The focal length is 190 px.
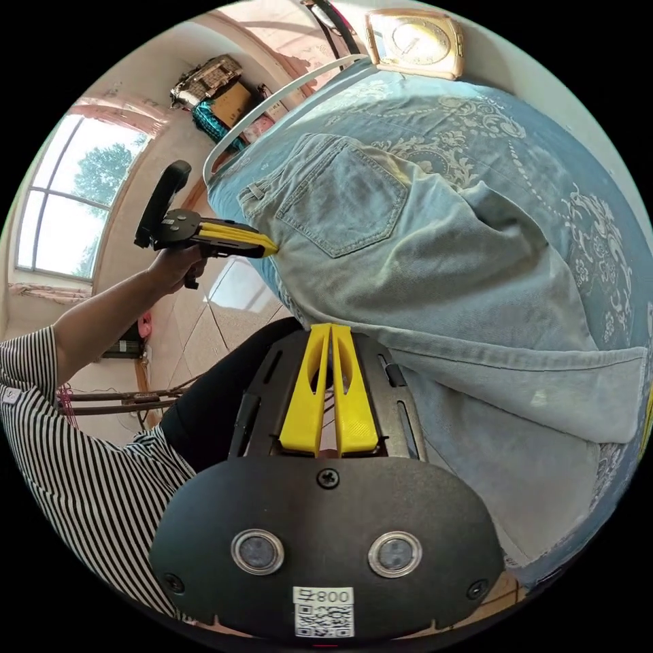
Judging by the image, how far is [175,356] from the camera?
1.99 m

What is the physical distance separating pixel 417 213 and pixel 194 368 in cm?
219.4

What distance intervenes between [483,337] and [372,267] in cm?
20.2

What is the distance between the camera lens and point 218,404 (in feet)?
1.01

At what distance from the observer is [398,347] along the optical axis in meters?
0.25

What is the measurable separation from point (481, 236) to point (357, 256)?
0.20m

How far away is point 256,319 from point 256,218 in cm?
101.8

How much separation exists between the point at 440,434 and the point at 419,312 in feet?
0.60

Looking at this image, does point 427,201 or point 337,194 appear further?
point 337,194

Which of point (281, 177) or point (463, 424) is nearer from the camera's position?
point (463, 424)

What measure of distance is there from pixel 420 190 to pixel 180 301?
2725 mm

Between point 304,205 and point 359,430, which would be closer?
point 359,430

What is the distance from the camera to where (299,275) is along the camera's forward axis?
35.2 cm

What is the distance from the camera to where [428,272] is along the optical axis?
0.25m

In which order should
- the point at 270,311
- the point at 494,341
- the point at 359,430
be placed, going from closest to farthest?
the point at 359,430
the point at 494,341
the point at 270,311

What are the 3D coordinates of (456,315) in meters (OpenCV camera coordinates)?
(0.183, -0.022, 0.232)

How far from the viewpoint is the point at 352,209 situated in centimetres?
32.3

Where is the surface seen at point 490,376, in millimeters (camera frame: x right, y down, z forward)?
(220, 59, 196)

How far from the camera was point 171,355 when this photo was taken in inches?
81.45

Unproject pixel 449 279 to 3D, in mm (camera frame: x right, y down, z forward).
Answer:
(174, -73, 233)

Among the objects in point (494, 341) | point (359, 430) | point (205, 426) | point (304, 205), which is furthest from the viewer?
point (304, 205)

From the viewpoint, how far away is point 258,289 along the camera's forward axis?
1363 mm

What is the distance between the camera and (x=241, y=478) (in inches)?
1.71
